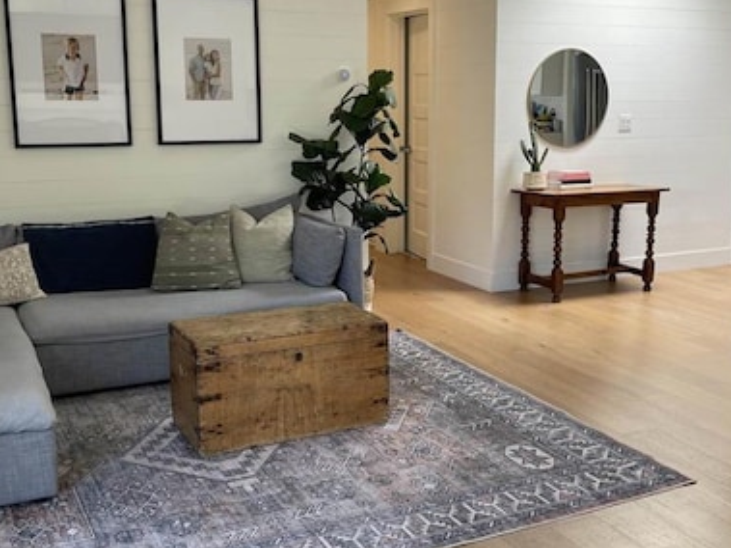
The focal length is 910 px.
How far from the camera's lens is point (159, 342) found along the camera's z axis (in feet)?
14.9

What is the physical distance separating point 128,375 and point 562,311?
9.75ft

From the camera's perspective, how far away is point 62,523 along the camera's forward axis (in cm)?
320

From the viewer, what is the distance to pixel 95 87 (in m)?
5.28

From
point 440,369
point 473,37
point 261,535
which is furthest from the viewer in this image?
point 473,37

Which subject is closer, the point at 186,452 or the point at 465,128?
the point at 186,452

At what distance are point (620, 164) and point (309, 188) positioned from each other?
106 inches

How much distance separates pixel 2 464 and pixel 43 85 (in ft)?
8.51

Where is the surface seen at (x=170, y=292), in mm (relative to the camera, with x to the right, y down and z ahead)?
(-1018, 95, 4851)

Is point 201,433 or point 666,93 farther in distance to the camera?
point 666,93

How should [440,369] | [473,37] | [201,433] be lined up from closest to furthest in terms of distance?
[201,433]
[440,369]
[473,37]

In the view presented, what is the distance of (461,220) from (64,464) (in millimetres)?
4051

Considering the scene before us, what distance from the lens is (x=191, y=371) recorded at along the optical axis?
3711 millimetres

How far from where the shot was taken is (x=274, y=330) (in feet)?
12.5

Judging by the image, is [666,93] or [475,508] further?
[666,93]

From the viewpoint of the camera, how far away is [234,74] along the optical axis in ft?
18.4

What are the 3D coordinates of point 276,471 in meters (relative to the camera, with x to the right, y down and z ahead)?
(-0.34, 0.77, 3.59)

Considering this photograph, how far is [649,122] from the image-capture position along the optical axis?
708cm

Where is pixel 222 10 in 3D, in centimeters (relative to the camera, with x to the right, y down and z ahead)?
(-85, -158, 550)

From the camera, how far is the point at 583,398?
4403 mm

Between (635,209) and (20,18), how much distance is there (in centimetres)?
464

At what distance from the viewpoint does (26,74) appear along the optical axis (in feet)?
16.7

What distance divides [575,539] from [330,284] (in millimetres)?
2281
